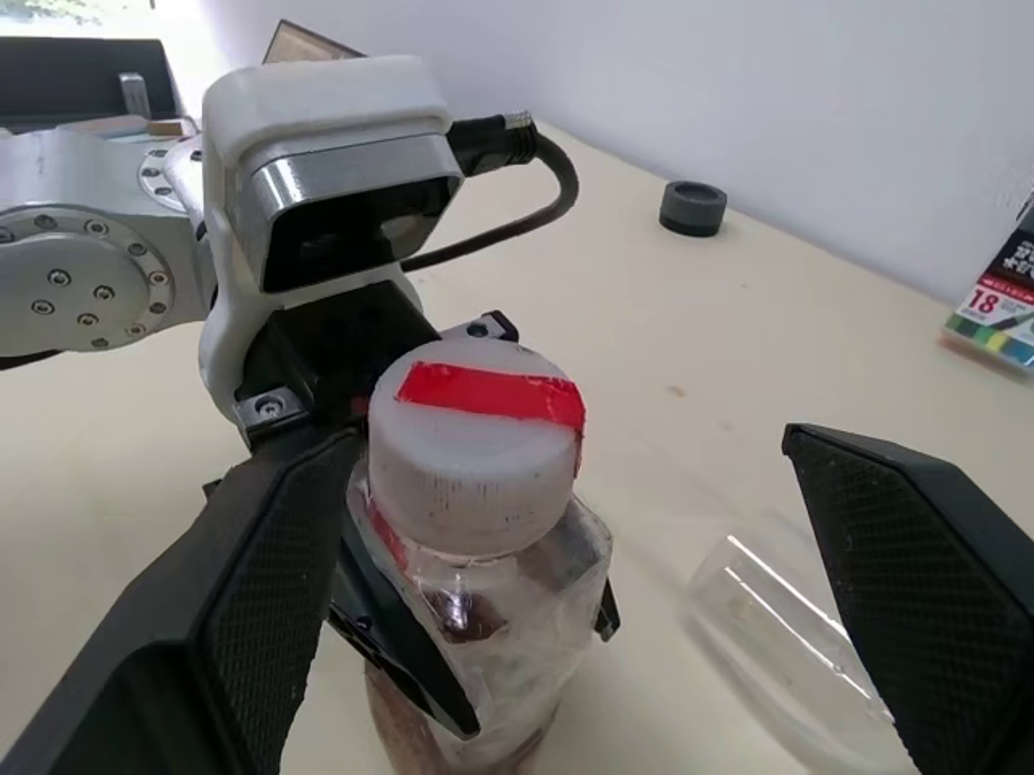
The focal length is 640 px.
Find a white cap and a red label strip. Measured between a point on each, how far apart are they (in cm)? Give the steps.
White cap: pixel (472, 485), depth ~ 10.1 cm
Red label strip: pixel (522, 396), depth ~ 11.2 cm
Gap in the image plane ~ 1.6 cm
Depth gap = 11.2 - 10.1 = 1.1 cm
Distance = sqrt(gap in the image plane**2 + depth gap**2) = sqrt(1.6**2 + 1.1**2) = 1.9 cm
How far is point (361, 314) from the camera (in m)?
0.167
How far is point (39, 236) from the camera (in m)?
0.180
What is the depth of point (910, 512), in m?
0.073
